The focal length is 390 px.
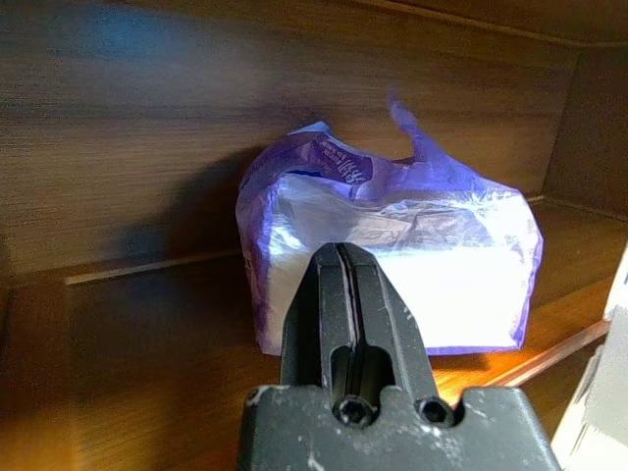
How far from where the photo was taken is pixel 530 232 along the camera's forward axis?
0.512 ft

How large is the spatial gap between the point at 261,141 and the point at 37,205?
0.453ft

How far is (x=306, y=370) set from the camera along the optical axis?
69mm

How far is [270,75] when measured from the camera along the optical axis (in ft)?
0.83

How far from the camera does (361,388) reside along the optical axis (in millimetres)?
73

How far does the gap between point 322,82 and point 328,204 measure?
173mm

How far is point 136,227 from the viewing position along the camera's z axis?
0.801ft

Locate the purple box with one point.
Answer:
(393, 255)

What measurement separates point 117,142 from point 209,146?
5.4cm

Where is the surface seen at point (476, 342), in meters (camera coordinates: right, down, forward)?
(0.060, 0.040, 0.142)

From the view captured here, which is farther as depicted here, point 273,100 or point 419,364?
point 273,100

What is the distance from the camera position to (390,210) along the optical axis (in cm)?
13.4

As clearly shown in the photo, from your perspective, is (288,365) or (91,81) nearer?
(288,365)

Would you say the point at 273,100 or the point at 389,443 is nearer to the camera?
the point at 389,443

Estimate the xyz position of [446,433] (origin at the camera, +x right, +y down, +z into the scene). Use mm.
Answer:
(20, 29, 56)

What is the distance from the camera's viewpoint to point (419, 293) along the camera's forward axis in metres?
0.13

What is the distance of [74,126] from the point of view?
20.8 cm

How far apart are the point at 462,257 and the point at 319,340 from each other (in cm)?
8.3
